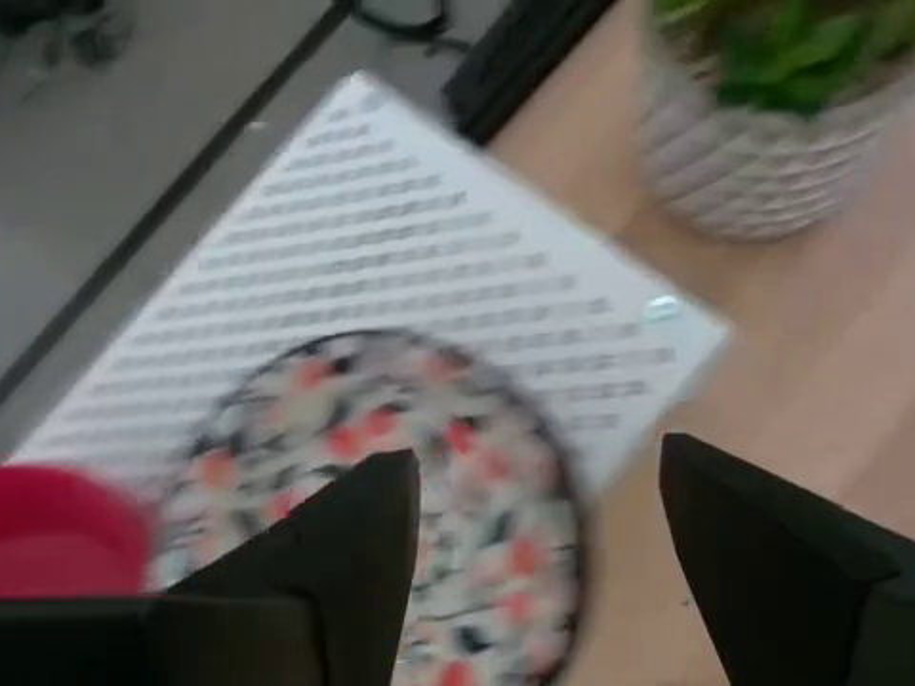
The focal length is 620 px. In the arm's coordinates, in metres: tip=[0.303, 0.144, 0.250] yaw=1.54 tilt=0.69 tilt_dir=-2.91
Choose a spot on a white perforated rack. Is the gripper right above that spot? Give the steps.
White perforated rack: pixel (382, 235)
Going straight down, the gripper lands at: (577, 501)
Gap right in the picture ≈ -0.081 m
Gap up in the picture ≈ 0.118 m
Picture right, in the arm's axes = (cos(yaw), sin(yaw)) = (cos(1.54), sin(1.54)) = (0.031, 1.000)
Picture up, in the arm's axes = (-sin(yaw), cos(yaw)) = (-1.000, 0.031)
Move = gap right × picture right + gap up × picture up = -0.081 × (0.031, 1.000) + 0.118 × (-1.000, 0.031) = (-0.121, -0.077) m
New position = tip + move = (0.303, 0.144) + (-0.121, -0.077) = (0.182, 0.067) m
Distance to move = √((-0.121)² + (-0.077)²) = 0.143 m
Lined up (within 0.02 m)? 0.143 ≥ 0.02, so no
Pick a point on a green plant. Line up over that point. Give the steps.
Green plant: pixel (801, 54)
Going straight down, the gripper lands at: (577, 501)
Gap right in the picture ≈ 0.099 m
Gap up in the picture ≈ 0.173 m
Picture right, in the arm's axes = (cos(yaw), sin(yaw)) = (cos(1.54), sin(1.54)) = (0.031, 1.000)
Picture up, in the arm's axes = (-sin(yaw), cos(yaw)) = (-1.000, 0.031)
Move = gap right × picture right + gap up × picture up = 0.099 × (0.031, 1.000) + 0.173 × (-1.000, 0.031) = (-0.170, 0.104) m
New position = tip + move = (0.303, 0.144) + (-0.170, 0.104) = (0.133, 0.248) m
Distance to move = √((-0.170)² + 0.104²) = 0.199 m
Lined up before the move (within 0.02 m)? 0.199 ≥ 0.02, so no
